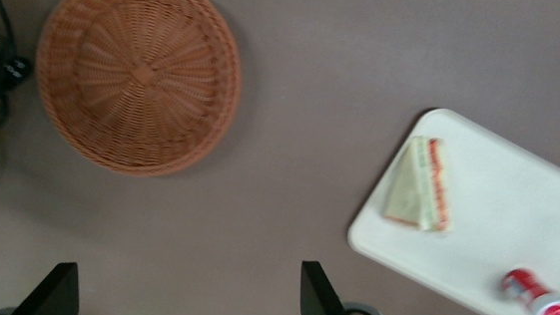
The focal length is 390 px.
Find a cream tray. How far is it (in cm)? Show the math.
Location: (490, 205)
Opposite edges: (438, 291), (513, 144)
Size in the image = √((513 - 438)² + (291 - 144)²) = 165 px
True size ≈ 26.8 cm
Distance = focal length × true size / size in the image = 390 × 26.8 / 165 = 63.3 cm
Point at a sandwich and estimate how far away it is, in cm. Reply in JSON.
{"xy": [418, 186], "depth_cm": 60.4}
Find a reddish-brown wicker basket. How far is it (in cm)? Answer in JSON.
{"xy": [139, 73], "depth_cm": 58.4}
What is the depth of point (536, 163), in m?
0.59
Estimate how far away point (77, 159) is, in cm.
62.8
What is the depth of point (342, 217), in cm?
62.5
